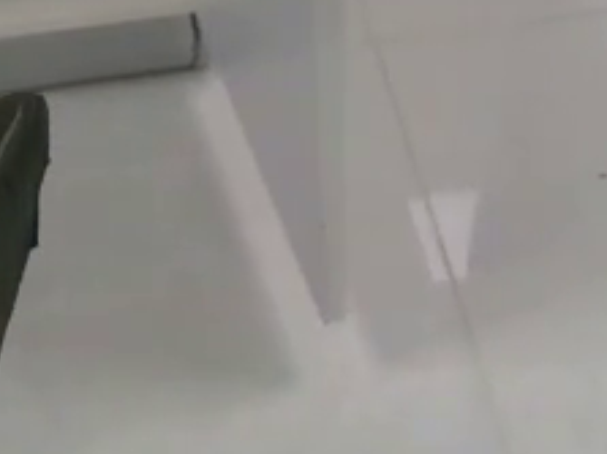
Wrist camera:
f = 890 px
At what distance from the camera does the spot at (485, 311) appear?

83.9 cm, roughly.

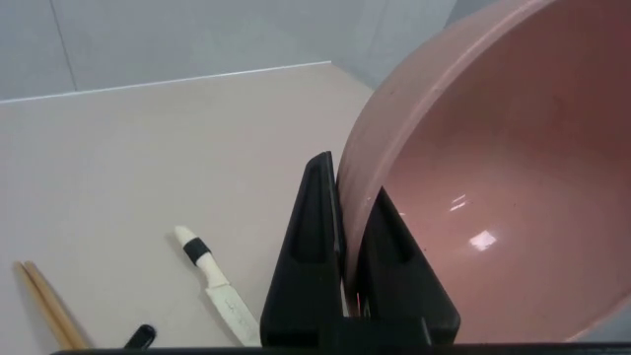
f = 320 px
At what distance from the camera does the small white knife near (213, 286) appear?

35.2 cm, roughly.

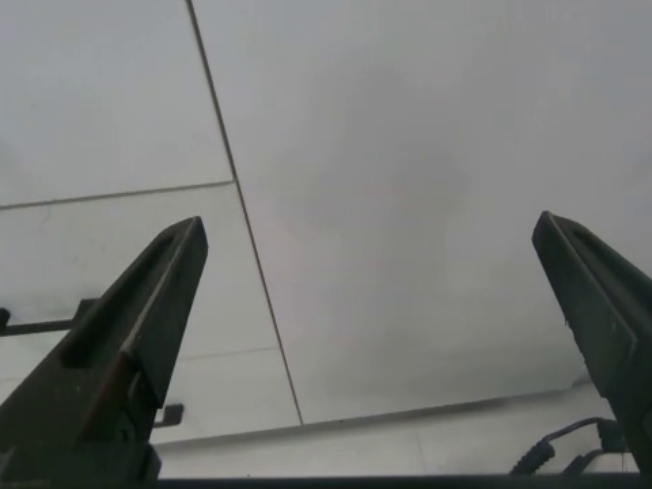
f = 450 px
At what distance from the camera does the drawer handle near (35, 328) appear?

37.6 cm, roughly.

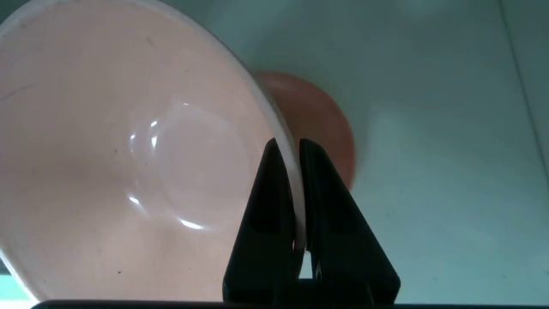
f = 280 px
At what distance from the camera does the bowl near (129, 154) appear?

17.2 cm, roughly.

